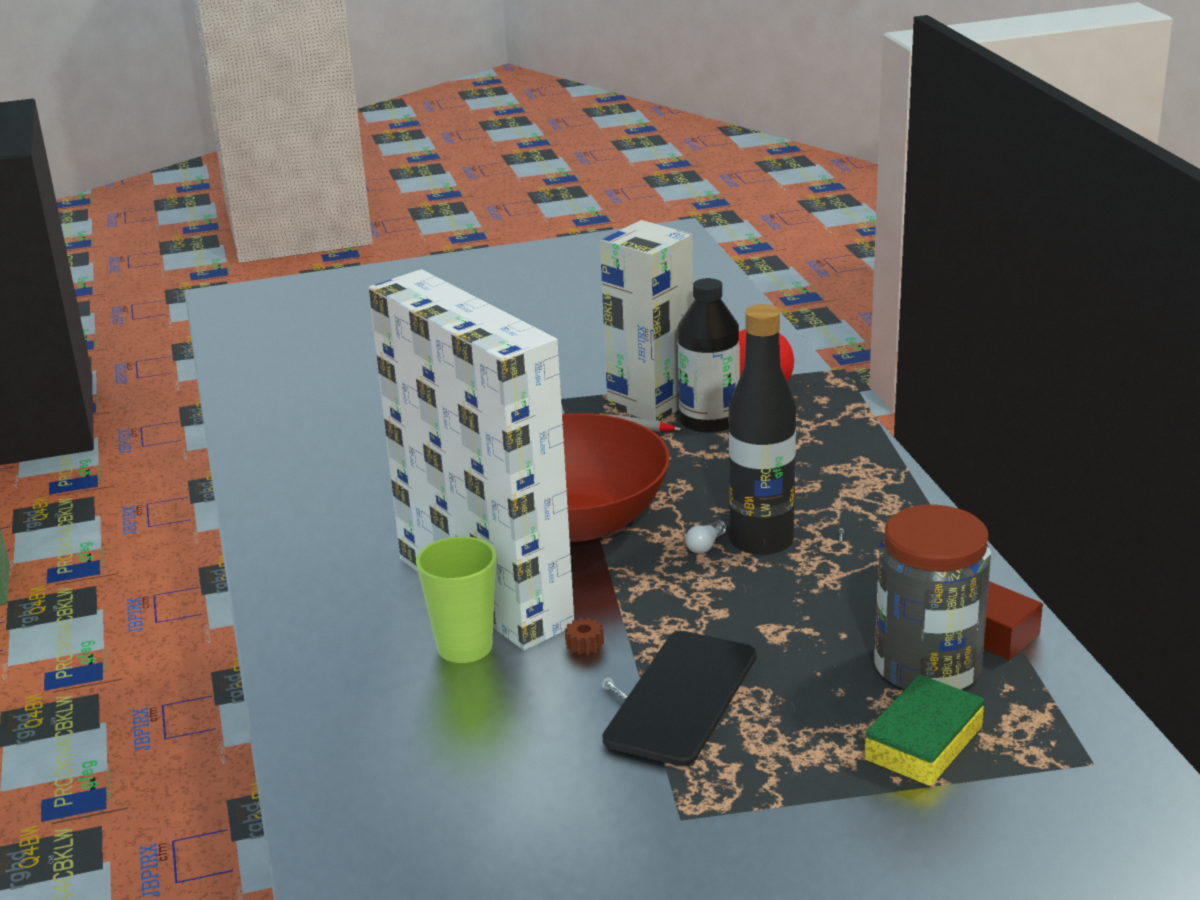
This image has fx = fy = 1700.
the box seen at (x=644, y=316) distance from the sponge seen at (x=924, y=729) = 2.0 ft
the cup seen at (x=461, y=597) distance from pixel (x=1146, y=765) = 1.8 ft
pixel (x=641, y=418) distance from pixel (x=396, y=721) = 1.8 ft
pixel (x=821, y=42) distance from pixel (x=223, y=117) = 5.5 ft
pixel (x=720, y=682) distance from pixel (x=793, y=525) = 0.8 ft
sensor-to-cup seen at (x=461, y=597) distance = 4.6 ft
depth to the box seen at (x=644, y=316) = 5.7 ft
